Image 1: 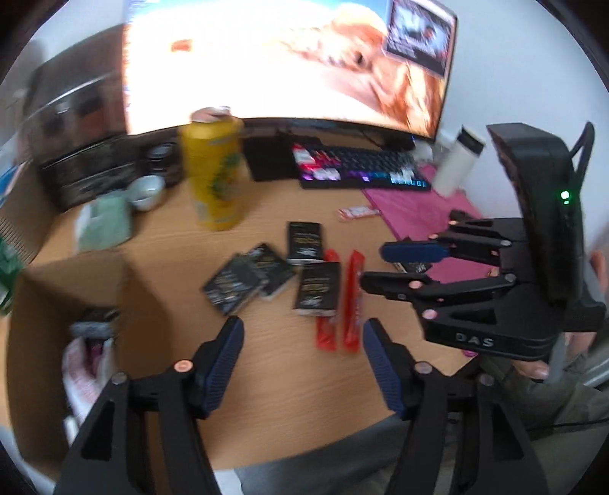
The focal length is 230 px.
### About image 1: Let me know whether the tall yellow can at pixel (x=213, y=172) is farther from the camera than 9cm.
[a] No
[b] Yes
b

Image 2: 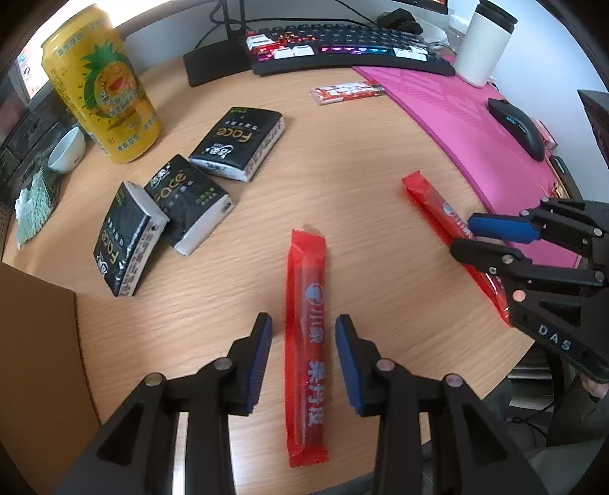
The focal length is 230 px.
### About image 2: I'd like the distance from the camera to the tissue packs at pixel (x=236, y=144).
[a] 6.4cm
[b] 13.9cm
b

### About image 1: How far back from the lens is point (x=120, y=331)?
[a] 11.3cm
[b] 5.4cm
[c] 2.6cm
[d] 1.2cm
a

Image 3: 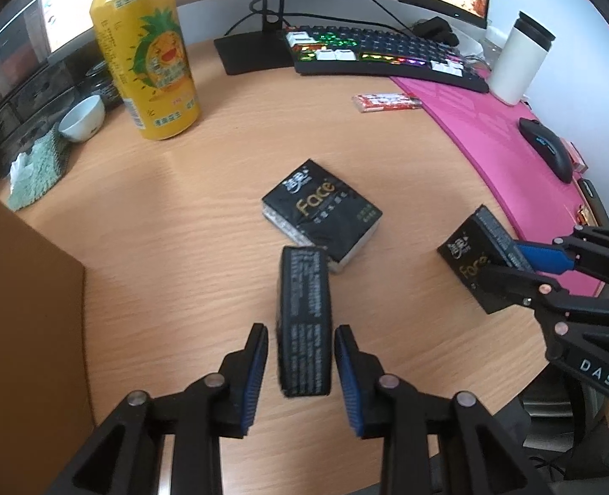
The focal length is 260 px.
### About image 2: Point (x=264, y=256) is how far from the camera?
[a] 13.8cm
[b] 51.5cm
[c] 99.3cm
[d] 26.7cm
a

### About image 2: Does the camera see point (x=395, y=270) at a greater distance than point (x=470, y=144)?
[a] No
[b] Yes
a

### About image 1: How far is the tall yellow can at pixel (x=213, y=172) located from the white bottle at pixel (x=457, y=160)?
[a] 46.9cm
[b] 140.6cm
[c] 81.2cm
a

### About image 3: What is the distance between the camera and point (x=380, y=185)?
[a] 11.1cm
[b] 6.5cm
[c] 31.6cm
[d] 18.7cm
d

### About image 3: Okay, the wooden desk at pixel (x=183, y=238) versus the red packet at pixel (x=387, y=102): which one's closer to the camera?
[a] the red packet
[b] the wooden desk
b

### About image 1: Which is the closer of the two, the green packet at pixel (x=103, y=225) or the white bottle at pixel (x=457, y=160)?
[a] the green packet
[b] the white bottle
a

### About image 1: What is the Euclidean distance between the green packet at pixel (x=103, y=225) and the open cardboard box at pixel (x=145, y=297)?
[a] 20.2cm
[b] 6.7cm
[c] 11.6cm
a

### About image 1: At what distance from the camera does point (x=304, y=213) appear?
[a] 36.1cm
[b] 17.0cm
a

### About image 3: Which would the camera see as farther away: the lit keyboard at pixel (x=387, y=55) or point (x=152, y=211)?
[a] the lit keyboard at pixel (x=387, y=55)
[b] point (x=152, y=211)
a

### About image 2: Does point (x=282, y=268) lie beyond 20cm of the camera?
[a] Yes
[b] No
b

